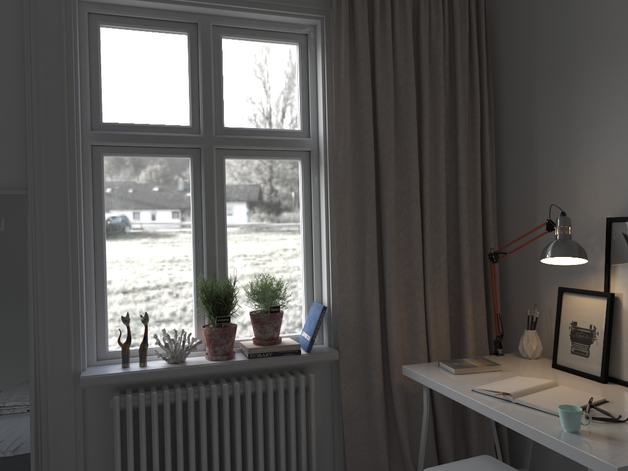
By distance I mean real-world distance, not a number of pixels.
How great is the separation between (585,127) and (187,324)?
6.21ft

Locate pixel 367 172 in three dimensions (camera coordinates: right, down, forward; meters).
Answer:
(0.24, -0.28, 2.46)

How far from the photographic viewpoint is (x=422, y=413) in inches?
99.1

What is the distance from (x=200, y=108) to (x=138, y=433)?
142cm

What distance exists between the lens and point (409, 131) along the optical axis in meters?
2.53

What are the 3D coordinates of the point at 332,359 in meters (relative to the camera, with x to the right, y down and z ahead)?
(0.08, 0.56, 2.45)

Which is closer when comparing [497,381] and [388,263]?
[497,381]

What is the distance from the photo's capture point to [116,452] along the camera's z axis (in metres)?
2.11

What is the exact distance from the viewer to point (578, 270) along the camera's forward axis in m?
2.28

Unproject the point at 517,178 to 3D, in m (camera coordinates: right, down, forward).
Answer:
(0.98, -0.27, 2.62)

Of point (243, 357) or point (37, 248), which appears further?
point (243, 357)

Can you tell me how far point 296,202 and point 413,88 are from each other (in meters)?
0.76

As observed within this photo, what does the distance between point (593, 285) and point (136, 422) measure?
1.96 metres

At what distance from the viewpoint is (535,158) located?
8.20 ft

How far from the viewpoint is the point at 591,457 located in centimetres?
139

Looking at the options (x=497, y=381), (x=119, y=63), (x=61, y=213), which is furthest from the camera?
(x=119, y=63)

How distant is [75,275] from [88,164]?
1.53 feet

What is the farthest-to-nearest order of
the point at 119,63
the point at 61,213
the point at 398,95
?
the point at 398,95, the point at 119,63, the point at 61,213

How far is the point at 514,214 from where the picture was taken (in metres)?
2.64

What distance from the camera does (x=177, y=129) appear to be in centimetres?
241

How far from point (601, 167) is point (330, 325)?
1.33 m

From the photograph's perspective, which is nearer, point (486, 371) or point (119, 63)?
point (486, 371)

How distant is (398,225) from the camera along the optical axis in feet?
8.36
